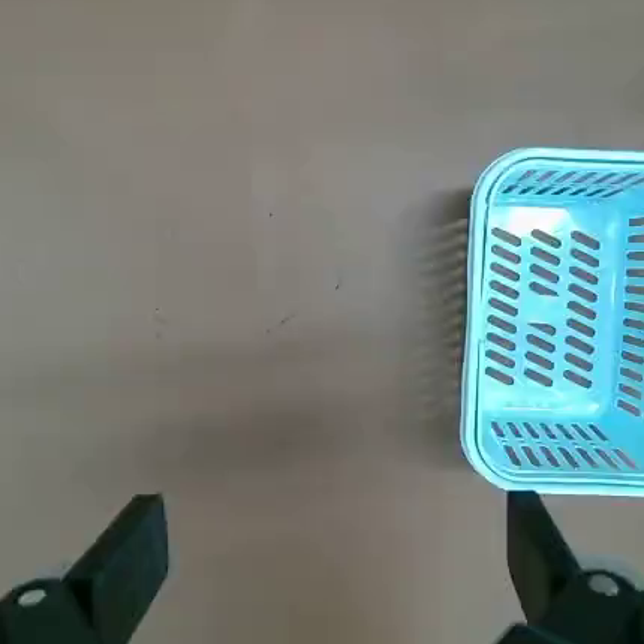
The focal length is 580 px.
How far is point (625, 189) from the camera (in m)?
0.53
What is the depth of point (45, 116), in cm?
59.5
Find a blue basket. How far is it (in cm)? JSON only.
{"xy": [595, 319], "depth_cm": 60.3}
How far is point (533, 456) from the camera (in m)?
0.51
